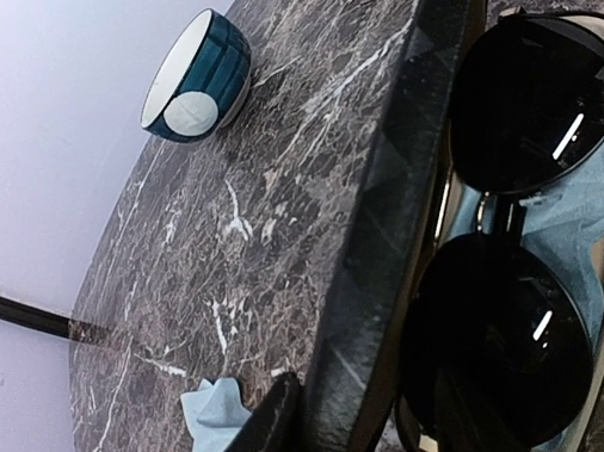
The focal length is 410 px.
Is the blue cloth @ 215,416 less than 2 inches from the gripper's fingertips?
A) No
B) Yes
A
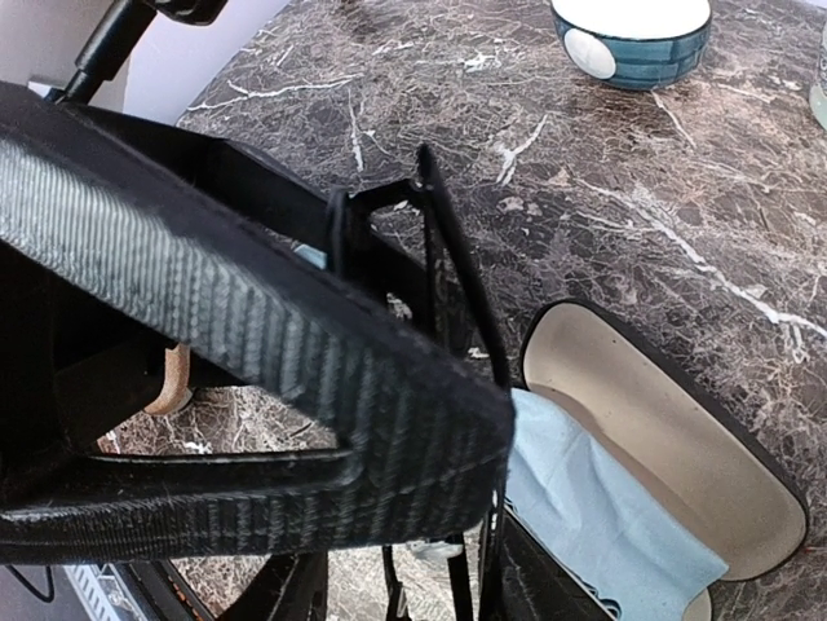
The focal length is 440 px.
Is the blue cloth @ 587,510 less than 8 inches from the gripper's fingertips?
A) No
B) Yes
B
